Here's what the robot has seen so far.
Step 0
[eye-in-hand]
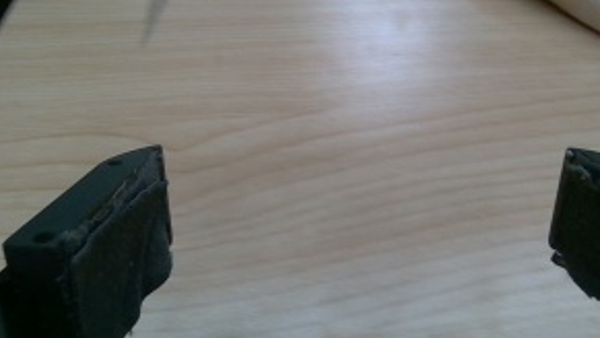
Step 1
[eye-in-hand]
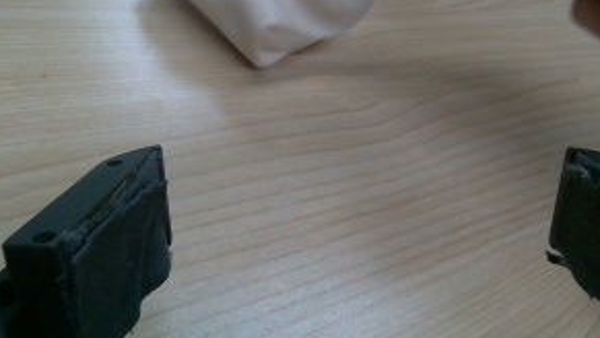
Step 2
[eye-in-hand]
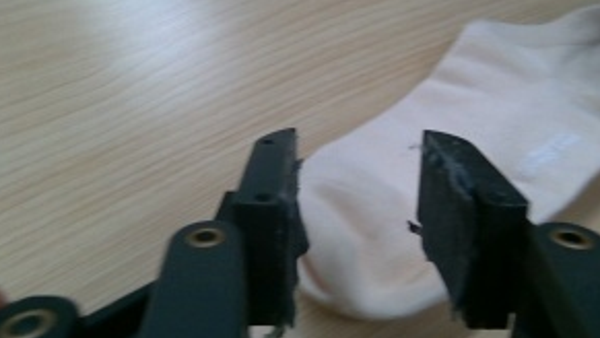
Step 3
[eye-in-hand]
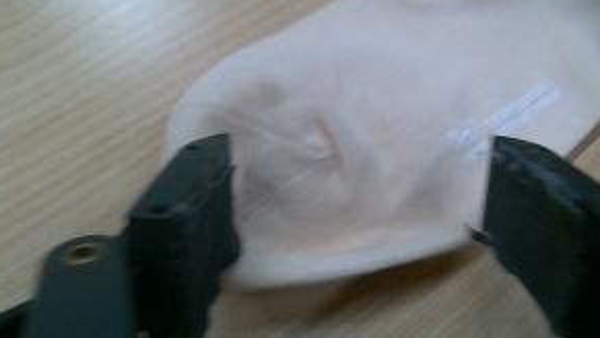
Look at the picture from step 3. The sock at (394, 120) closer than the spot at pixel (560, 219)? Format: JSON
{"result": false}

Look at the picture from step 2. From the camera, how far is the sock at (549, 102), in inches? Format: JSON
{"result_in": 7.4}

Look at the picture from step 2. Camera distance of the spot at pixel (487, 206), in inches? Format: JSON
{"result_in": 2.9}

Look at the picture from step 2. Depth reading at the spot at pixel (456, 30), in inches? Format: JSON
{"result_in": 9.2}

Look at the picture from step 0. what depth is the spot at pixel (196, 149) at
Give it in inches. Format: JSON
{"result_in": 6.5}

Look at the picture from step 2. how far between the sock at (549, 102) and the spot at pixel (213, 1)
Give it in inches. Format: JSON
{"result_in": 7.0}

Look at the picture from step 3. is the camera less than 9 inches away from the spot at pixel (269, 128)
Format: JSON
{"result": true}

